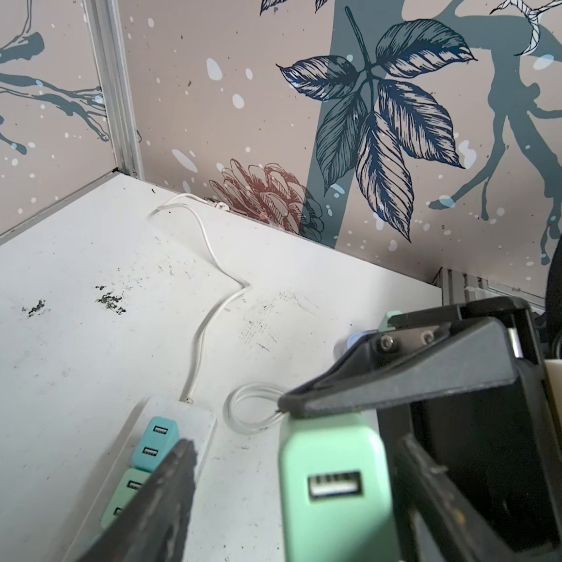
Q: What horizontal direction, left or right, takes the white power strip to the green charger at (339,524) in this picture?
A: right
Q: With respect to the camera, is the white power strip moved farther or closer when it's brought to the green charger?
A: closer
